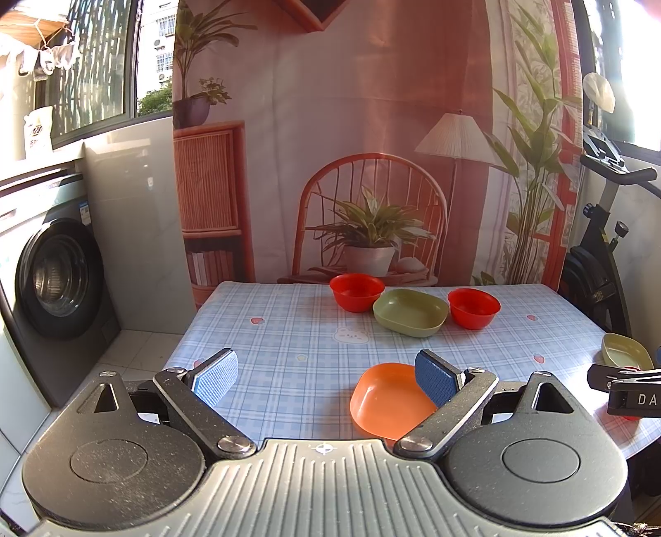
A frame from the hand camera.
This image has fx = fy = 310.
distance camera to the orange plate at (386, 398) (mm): 408
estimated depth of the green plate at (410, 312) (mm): 614
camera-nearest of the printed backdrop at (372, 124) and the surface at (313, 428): surface at (313, 428)
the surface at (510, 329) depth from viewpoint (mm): 545
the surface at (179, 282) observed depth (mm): 1228
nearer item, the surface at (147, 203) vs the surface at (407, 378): surface at (407, 378)
